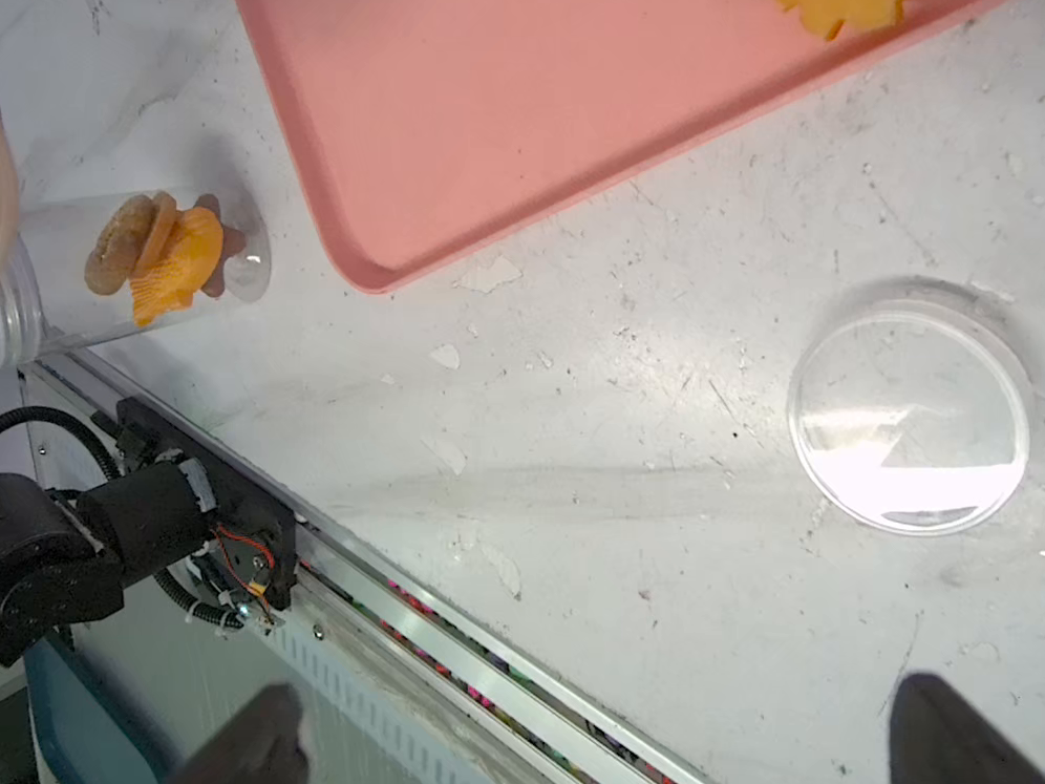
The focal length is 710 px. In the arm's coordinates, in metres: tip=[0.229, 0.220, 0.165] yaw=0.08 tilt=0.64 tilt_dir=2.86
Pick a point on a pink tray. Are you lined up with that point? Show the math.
Pink tray: pixel (510, 26)
Where the gripper would land if it went straight down: (881, 386)
Error right in the picture ≈ -0.137 m
Error up in the picture ≈ 0.103 m
Picture right, in the arm's axes = (cos(yaw), sin(yaw)) = (cos(0.08), sin(0.08)) = (0.997, 0.080)
Picture up, in the arm's axes = (-sin(yaw), cos(yaw)) = (-0.080, 0.997)
Move = error right · picture right + error up · picture up = -0.137 · (0.997, 0.080) + 0.103 · (-0.080, 0.997) = (-0.145, 0.092) m
Goal = tip + move = (0.229, 0.220) + (-0.145, 0.092) = (0.084, 0.312) m
Distance to move = √((-0.145)² + 0.092²) = 0.172 m
Lined up (within 0.02 m)? 0.172 ≥ 0.02, so no
